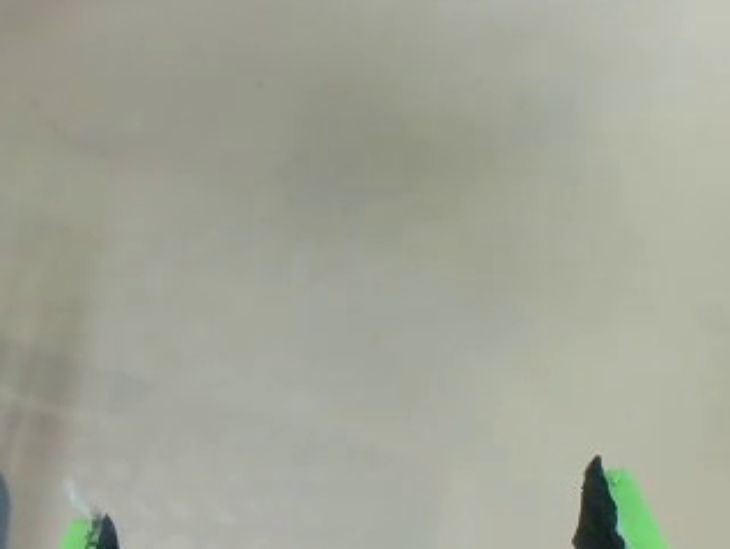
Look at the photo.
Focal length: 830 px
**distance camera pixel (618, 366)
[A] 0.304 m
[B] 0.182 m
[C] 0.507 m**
A

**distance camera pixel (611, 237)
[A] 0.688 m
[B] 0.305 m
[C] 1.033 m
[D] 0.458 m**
B

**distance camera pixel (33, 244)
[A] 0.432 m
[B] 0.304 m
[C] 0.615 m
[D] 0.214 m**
B

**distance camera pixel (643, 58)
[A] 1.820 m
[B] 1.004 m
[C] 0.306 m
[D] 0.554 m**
C

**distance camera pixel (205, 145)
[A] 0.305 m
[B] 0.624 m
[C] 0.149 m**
A

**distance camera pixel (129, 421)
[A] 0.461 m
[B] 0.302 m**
B

